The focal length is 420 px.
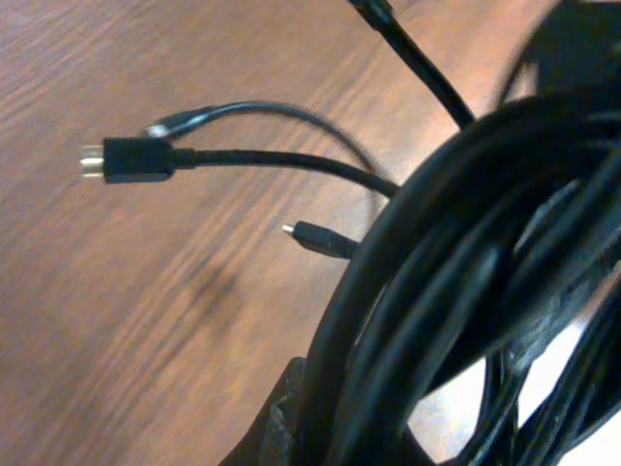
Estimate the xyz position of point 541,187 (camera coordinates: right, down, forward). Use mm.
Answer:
(38, -8, 67)

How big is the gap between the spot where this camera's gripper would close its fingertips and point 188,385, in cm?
17.3

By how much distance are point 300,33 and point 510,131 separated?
33.1 cm

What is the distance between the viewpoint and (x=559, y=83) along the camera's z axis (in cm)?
8.2

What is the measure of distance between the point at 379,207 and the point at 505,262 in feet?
0.819

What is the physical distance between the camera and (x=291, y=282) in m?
0.278

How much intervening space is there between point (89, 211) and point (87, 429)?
12.3 cm

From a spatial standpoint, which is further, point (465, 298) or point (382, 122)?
point (382, 122)

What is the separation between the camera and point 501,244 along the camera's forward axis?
66mm

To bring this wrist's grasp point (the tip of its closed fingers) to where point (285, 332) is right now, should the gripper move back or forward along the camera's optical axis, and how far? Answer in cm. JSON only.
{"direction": "forward", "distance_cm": 17.0}

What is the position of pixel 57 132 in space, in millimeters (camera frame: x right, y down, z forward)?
(-160, -64, 277)

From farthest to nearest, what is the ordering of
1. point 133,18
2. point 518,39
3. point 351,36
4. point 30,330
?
1. point 518,39
2. point 351,36
3. point 133,18
4. point 30,330

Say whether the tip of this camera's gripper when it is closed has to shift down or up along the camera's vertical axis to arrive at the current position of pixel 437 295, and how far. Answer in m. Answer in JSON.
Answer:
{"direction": "up", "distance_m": 0.024}

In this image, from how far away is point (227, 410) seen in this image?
242 mm

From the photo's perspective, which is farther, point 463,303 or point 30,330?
point 30,330

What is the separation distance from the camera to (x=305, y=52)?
0.352 meters

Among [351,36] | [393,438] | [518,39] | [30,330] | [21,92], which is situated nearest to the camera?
[393,438]

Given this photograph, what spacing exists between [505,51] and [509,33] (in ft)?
0.099

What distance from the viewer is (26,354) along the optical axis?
0.754 ft

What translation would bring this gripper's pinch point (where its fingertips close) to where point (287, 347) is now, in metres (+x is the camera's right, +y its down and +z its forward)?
(-0.019, 0.037, 0.168)

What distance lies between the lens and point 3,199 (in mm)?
255

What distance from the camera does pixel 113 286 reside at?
9.90 inches

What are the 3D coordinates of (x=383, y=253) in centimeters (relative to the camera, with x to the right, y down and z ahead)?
(1.3, 0.3, 7.2)

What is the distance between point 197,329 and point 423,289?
0.210 m

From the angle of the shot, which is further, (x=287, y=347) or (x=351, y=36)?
(x=351, y=36)

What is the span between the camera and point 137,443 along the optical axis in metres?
0.226

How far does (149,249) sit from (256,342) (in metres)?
0.087
